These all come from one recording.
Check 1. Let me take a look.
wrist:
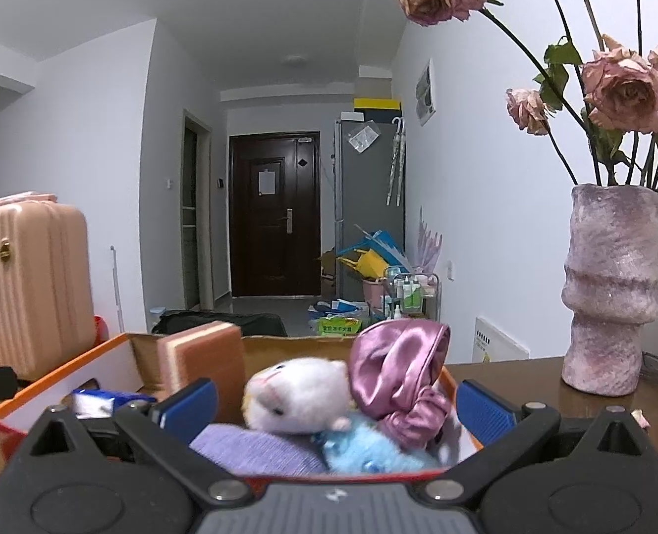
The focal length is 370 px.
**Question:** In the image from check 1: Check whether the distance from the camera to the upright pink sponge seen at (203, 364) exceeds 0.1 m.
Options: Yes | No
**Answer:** Yes

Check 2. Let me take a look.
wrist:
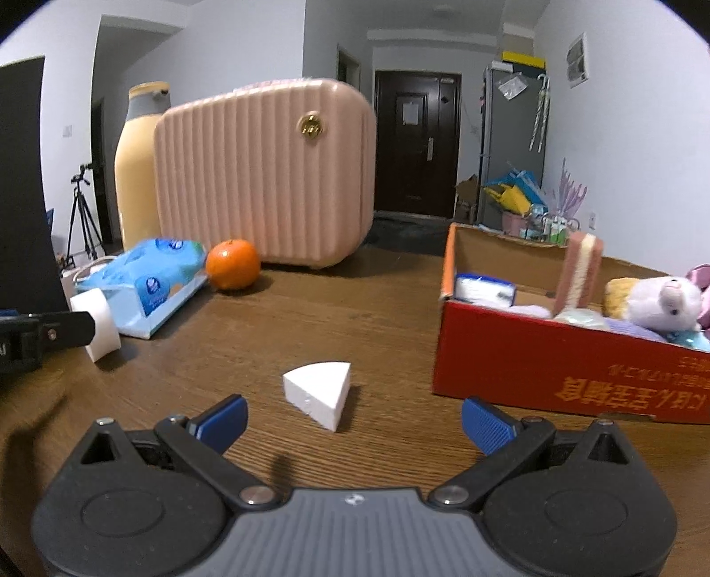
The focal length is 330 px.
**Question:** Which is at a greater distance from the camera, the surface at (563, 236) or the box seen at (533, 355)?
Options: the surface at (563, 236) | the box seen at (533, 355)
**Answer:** the surface at (563, 236)

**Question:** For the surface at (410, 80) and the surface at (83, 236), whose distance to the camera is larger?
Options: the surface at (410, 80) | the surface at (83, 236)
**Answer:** the surface at (410, 80)

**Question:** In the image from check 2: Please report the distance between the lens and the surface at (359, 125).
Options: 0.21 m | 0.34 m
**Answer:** 0.34 m

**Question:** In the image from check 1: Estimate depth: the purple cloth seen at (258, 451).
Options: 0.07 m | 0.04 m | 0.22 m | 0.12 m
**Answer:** 0.22 m

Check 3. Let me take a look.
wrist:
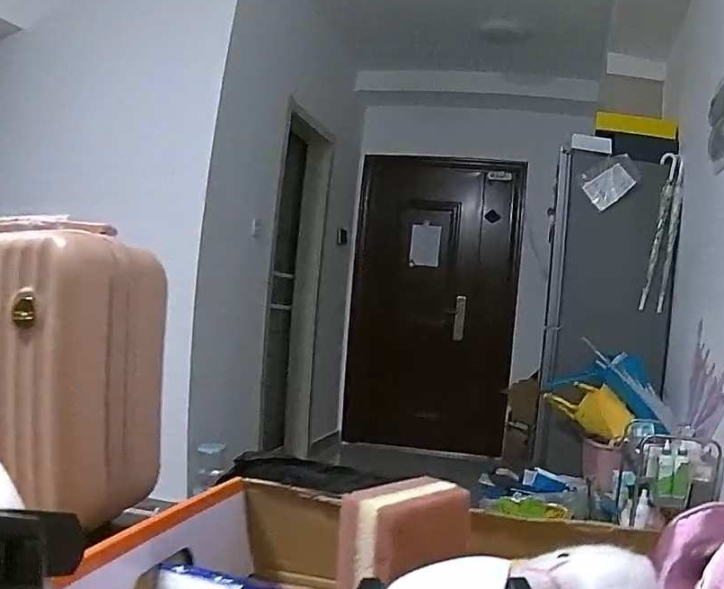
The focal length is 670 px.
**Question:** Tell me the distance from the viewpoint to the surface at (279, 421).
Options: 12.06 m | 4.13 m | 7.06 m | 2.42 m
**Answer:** 4.13 m

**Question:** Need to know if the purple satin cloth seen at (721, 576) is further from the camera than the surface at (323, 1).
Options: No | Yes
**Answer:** No

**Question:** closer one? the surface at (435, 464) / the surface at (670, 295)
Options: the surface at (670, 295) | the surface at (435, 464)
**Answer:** the surface at (670, 295)

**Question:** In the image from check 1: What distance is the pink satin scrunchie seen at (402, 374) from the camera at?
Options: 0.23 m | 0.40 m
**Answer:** 0.23 m

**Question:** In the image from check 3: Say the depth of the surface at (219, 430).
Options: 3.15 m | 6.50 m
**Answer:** 3.15 m

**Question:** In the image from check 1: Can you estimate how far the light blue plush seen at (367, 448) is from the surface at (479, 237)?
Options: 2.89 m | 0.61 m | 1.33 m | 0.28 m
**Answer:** 1.33 m

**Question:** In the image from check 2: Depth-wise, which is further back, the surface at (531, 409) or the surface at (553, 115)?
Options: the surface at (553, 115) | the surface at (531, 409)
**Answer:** the surface at (553, 115)

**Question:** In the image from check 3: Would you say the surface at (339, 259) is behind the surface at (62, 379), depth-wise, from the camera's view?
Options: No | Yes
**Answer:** Yes

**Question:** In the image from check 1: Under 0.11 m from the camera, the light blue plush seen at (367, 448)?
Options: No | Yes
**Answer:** No

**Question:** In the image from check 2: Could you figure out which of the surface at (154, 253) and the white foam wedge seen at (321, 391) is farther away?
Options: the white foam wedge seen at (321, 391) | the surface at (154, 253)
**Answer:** the surface at (154, 253)

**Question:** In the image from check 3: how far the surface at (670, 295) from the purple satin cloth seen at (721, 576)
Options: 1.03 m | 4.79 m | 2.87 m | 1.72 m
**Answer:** 2.87 m

